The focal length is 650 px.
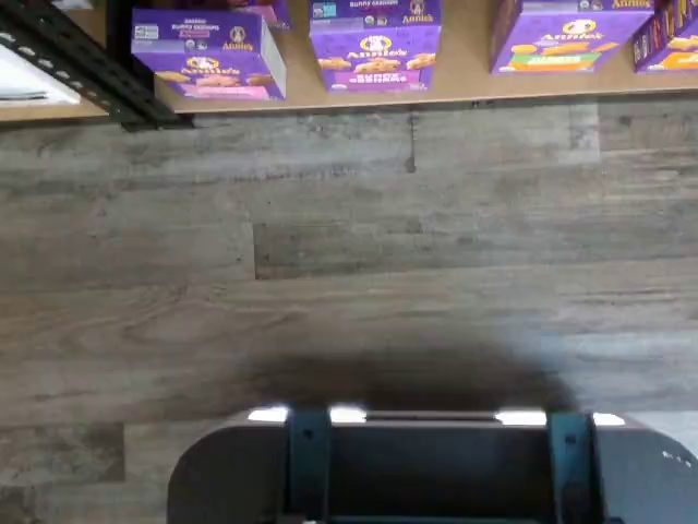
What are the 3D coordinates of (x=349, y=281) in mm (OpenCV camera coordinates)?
(-13, 11, 948)

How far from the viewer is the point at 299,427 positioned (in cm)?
58.9

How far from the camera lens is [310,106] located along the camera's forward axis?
2.936 feet

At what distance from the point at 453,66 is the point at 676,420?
0.57m

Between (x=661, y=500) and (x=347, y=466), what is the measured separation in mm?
276

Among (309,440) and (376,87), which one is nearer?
(309,440)

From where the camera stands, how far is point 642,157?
939 millimetres

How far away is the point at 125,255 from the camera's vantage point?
0.97m

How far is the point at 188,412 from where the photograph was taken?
950 mm

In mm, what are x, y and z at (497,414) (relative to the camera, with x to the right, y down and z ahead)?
(142, 142, 670)

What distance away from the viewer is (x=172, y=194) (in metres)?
0.97

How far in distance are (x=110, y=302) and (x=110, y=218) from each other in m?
0.12

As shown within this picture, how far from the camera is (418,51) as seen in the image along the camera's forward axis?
2.453 feet

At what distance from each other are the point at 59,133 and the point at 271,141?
31.6 centimetres

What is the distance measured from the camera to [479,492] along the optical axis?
1.942 ft

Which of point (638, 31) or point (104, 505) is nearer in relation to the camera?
point (638, 31)

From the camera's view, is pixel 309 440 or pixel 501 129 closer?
pixel 309 440
